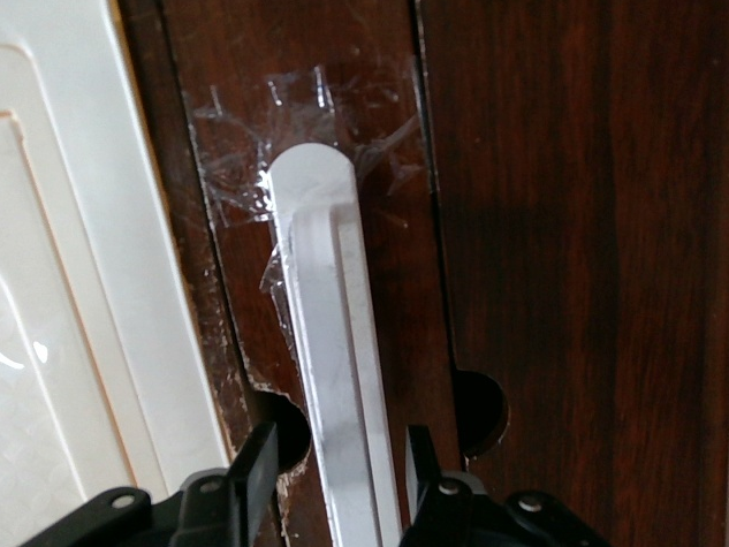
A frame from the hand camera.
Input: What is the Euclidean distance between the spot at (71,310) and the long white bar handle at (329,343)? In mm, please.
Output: 97mm
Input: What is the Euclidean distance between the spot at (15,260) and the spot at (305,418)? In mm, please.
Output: 121mm
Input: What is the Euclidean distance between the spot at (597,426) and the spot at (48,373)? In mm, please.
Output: 221mm
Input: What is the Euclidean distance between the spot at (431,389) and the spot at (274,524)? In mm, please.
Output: 92mm
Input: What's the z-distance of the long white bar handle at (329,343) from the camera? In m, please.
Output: 0.155m
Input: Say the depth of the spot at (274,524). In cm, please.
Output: 19.1cm
